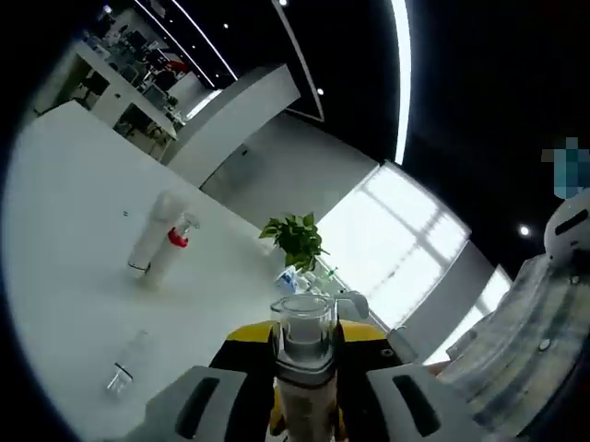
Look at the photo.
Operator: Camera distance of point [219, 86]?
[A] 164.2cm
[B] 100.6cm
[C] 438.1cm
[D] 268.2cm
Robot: [C]
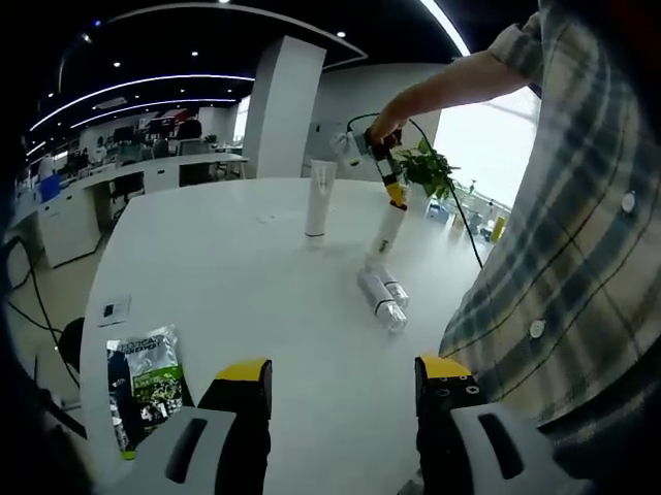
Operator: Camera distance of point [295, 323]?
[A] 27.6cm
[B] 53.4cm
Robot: [A]
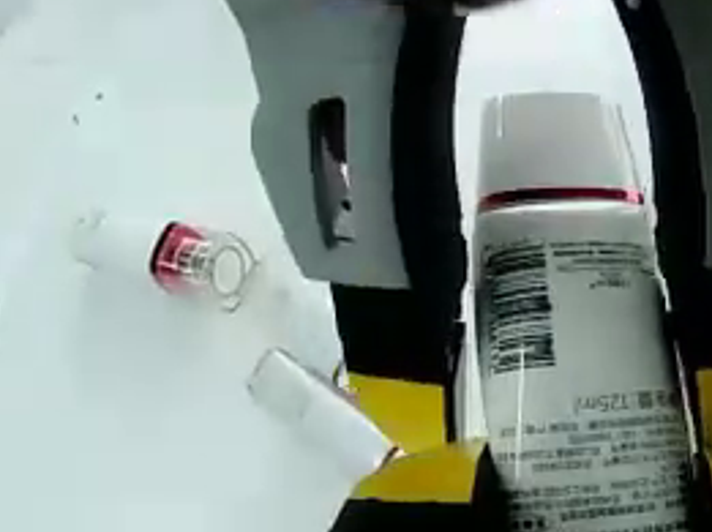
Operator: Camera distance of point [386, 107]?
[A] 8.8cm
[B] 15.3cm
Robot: [A]
